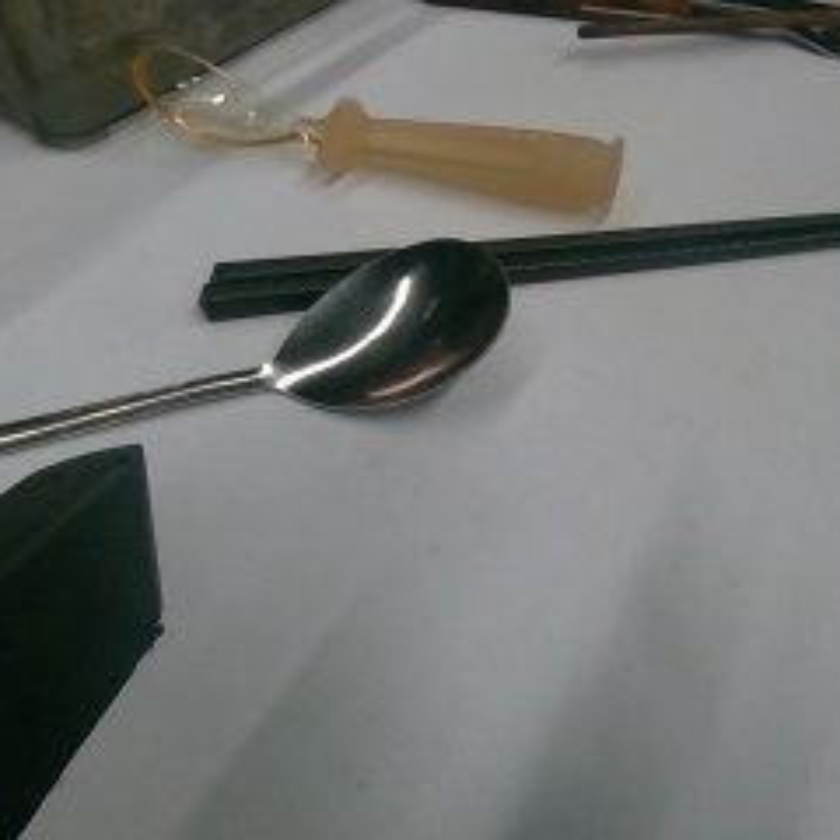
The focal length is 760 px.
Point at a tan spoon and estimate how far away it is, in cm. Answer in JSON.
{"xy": [551, 169], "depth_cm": 19.7}
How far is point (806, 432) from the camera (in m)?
0.170
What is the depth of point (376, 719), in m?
0.122
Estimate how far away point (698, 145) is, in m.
0.237
